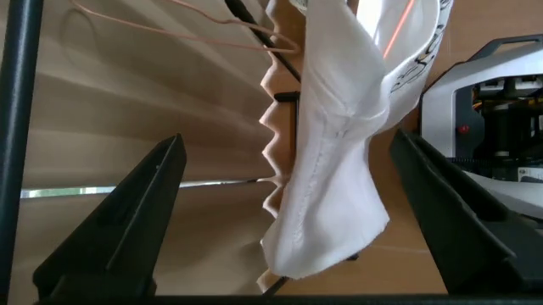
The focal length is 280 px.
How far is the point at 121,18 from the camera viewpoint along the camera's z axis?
0.60 metres

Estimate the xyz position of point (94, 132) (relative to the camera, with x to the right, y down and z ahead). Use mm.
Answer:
(-341, -40, 536)

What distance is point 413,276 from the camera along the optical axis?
45.60 inches

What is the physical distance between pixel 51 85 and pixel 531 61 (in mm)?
1254

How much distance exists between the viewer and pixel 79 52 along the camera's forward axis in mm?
511

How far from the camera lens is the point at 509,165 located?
0.91 meters

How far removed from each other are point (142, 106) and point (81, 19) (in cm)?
20.6

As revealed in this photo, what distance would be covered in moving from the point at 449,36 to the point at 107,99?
1299mm

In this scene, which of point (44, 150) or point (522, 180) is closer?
point (44, 150)

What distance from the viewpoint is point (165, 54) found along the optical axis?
727mm

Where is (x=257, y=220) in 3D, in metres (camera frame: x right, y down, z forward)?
(-0.050, 0.298, 1.216)

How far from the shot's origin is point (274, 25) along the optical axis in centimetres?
143.2

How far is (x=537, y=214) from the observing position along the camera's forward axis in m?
0.87

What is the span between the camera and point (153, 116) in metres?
0.69

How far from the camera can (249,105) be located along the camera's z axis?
1.20m

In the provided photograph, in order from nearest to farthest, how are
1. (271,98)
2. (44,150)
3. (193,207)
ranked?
(44,150)
(193,207)
(271,98)

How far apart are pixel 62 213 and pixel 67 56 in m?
0.28

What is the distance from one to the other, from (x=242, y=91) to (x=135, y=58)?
0.53 meters

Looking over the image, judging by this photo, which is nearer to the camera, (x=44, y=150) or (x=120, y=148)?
(x=44, y=150)

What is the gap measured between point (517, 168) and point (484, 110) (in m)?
0.22

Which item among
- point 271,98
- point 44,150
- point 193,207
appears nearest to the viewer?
point 44,150

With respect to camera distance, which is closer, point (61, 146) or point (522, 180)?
point (61, 146)

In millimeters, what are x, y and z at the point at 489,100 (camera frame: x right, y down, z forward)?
(768, -184, 948)
